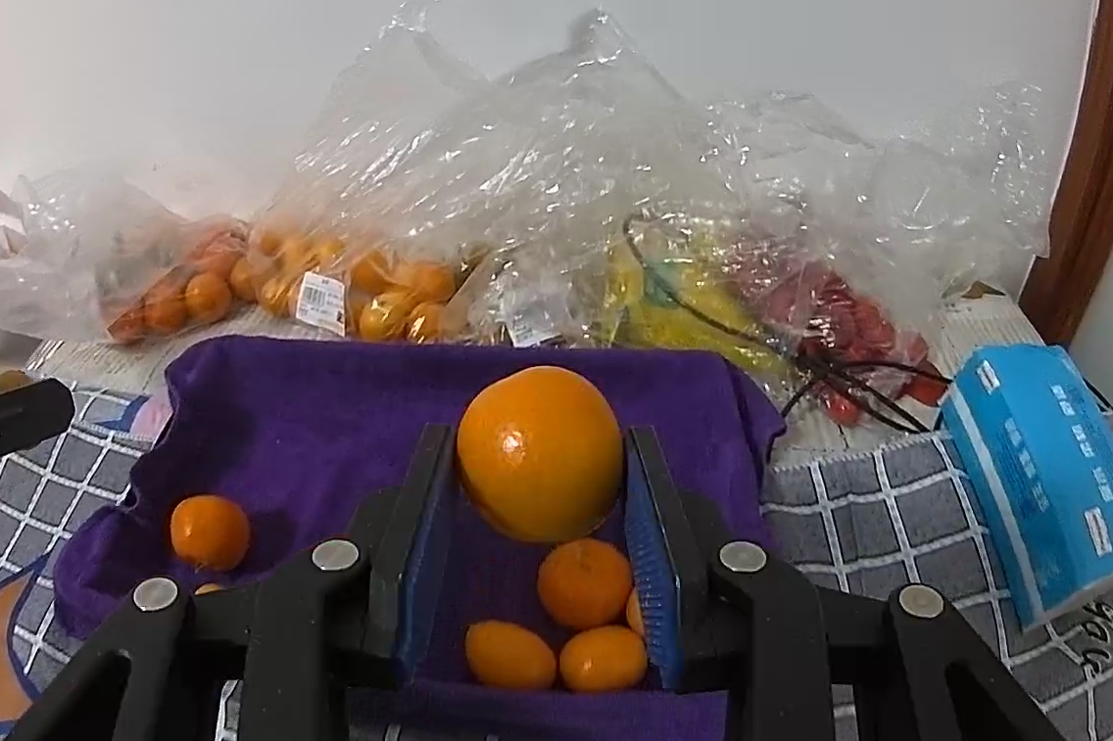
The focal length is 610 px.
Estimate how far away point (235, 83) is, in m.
0.431
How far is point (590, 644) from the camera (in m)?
0.216
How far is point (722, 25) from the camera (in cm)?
38.1
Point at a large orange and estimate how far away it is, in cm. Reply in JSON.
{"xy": [540, 455], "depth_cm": 10.3}
